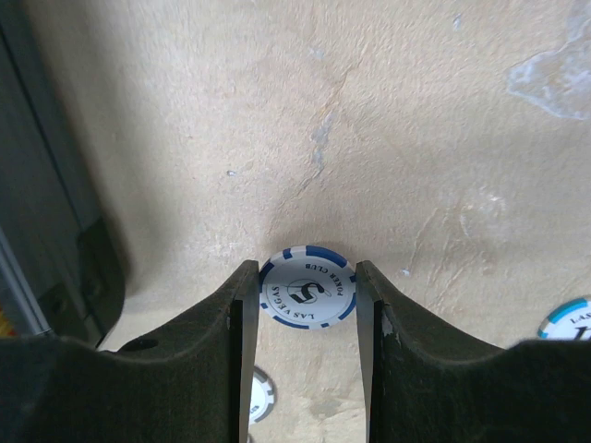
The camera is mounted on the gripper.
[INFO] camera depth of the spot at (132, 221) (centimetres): 16.4
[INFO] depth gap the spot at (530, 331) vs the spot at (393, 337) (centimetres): 8.8
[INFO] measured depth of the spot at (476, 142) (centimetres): 14.0
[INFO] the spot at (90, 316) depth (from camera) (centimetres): 14.0
